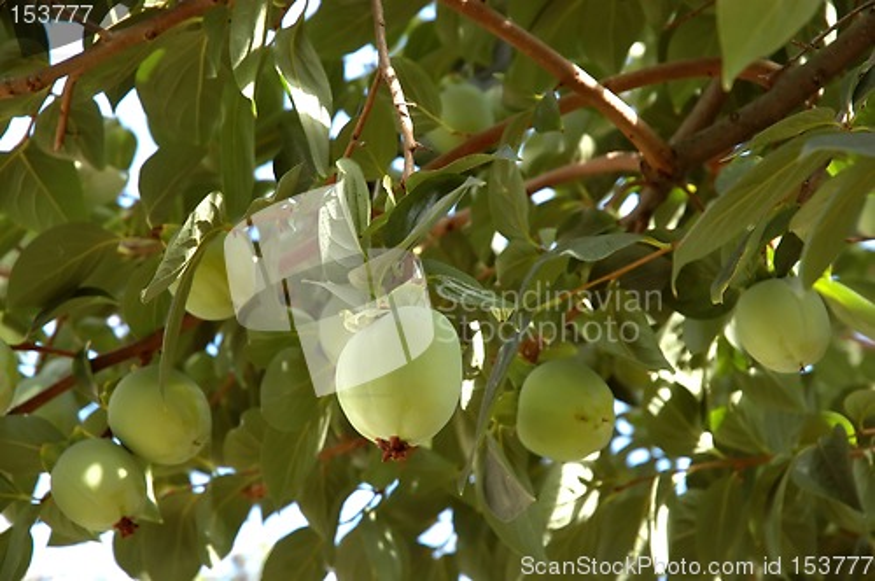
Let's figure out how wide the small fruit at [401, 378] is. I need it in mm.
Just about 45 mm.
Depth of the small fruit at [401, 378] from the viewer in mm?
It's about 695 mm away.
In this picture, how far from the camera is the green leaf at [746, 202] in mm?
It's roughly 717 mm from the lens.
